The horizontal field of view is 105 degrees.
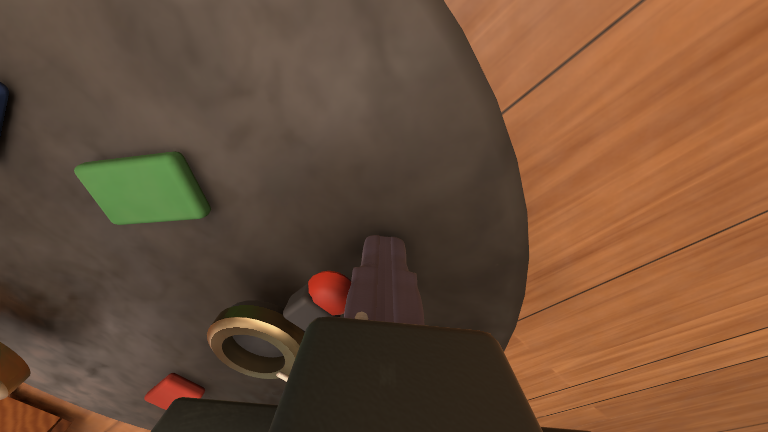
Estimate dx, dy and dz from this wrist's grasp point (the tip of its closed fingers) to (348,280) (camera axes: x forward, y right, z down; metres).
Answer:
(-0.028, -0.016, 0.011)

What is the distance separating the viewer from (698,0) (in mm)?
443

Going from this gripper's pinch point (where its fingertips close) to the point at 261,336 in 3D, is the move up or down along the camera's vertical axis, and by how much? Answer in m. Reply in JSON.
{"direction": "down", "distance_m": 0.044}

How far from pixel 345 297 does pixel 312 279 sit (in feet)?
0.059

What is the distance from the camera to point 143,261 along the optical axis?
20.4 centimetres

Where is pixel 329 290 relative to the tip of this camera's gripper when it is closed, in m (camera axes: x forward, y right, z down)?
(-0.035, -0.024, 0.014)

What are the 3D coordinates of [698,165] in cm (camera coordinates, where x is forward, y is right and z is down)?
(57.0, 60.1, -9.6)

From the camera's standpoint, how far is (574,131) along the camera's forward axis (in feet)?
1.838

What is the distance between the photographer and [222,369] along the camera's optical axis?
0.272 meters

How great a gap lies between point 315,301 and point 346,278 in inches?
0.67

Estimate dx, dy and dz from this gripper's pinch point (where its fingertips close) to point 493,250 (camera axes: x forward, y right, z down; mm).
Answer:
(1, 62, 0)

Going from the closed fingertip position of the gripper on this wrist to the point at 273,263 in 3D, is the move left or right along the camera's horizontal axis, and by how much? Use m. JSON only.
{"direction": "left", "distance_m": 0.071}

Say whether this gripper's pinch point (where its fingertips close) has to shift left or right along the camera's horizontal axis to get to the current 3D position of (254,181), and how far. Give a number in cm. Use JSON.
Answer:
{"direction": "left", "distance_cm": 6.9}

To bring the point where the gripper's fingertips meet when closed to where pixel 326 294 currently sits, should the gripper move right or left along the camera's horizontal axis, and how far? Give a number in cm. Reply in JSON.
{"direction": "left", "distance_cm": 2.5}

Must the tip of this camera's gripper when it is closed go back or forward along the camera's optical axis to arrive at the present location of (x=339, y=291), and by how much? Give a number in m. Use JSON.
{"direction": "back", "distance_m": 0.034}

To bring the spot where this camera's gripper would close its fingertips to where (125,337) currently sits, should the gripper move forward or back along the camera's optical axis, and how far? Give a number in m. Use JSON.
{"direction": "forward", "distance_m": 0.092}

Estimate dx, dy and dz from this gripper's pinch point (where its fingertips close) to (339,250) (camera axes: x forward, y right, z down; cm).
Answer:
(1.3, -2.7, 0.2)

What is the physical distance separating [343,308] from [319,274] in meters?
0.019

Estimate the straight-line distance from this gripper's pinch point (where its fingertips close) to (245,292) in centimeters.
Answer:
11.2

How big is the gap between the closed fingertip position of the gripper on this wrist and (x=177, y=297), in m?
0.168
